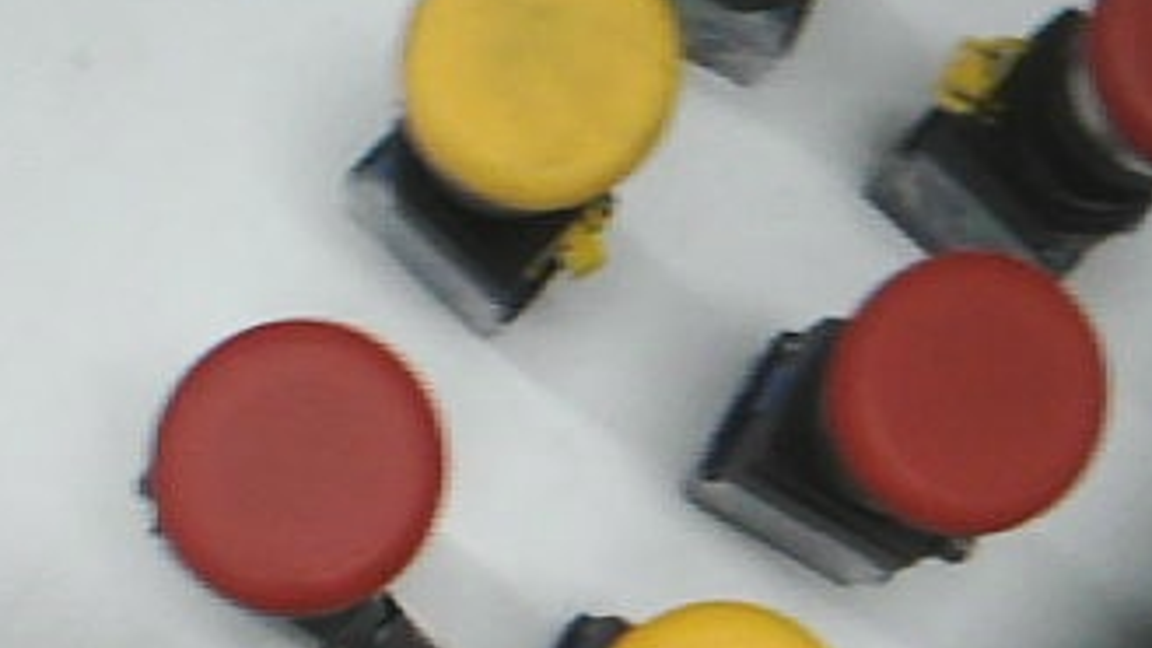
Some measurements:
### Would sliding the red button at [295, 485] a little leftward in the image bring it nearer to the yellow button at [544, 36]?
No

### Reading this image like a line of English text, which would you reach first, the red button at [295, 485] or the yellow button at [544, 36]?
The red button

